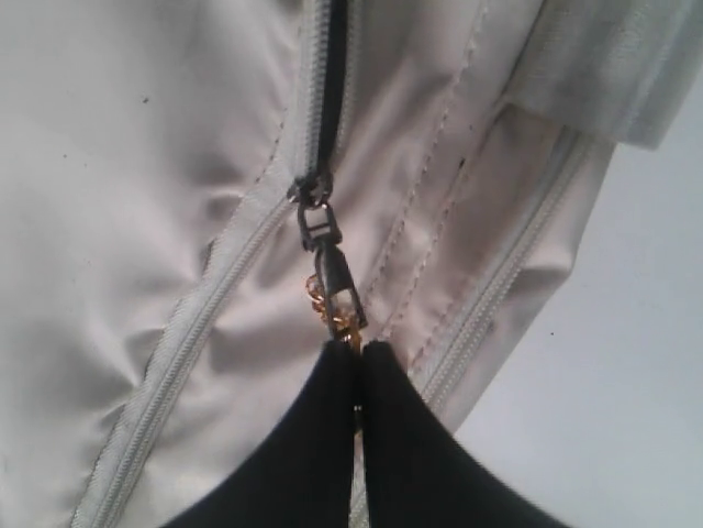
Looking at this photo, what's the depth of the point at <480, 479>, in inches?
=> The distance between the lens and the point at <480, 479> is 2.7 inches.
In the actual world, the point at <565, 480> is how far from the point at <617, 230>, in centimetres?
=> The distance separating the point at <565, 480> and the point at <617, 230> is roughly 13.0 centimetres.
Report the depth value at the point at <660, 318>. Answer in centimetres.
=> The z-distance from the camera to the point at <660, 318> is 25.4 centimetres.
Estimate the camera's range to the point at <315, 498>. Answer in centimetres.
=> The camera sees the point at <315, 498> at a depth of 6.4 centimetres.
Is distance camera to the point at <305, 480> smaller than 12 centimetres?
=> Yes.
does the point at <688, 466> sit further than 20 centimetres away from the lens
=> Yes.
